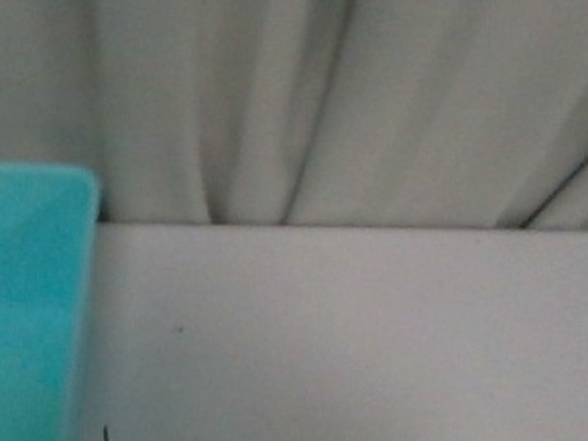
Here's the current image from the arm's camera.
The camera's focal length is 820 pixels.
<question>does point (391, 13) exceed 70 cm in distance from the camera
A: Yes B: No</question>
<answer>B: No</answer>
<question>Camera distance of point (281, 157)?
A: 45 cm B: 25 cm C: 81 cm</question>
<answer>A: 45 cm</answer>
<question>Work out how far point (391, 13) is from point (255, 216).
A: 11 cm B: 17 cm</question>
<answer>B: 17 cm</answer>
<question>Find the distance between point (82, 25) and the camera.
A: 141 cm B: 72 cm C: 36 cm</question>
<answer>C: 36 cm</answer>
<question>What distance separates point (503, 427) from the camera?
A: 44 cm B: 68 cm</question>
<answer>A: 44 cm</answer>
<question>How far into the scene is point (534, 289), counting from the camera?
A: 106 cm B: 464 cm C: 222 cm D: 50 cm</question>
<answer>D: 50 cm</answer>
